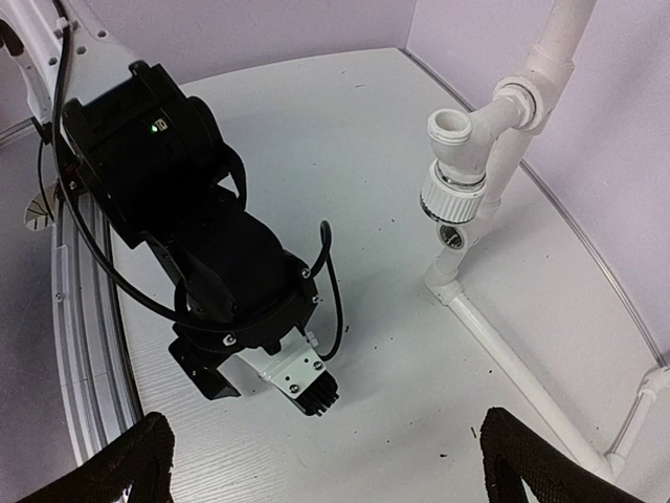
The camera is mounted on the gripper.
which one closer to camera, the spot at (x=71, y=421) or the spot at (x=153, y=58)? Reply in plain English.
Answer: The spot at (x=71, y=421) is closer to the camera.
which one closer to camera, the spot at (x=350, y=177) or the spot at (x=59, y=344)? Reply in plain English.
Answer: The spot at (x=59, y=344) is closer to the camera.
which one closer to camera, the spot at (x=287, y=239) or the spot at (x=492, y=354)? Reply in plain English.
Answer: The spot at (x=492, y=354) is closer to the camera.
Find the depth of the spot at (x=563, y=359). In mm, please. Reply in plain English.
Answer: 408mm, roughly.
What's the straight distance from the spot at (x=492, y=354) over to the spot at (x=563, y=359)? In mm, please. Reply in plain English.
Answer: I'd say 124mm.
